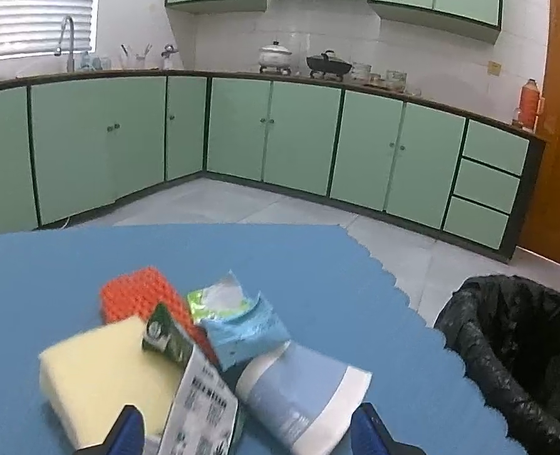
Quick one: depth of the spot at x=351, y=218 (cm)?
221.1
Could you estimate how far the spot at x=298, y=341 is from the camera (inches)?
12.4
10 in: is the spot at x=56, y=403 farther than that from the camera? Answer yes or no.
No.
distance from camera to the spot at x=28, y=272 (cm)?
36.3
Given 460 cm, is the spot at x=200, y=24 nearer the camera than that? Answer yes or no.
Yes.
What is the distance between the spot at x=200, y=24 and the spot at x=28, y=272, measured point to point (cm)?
309.5
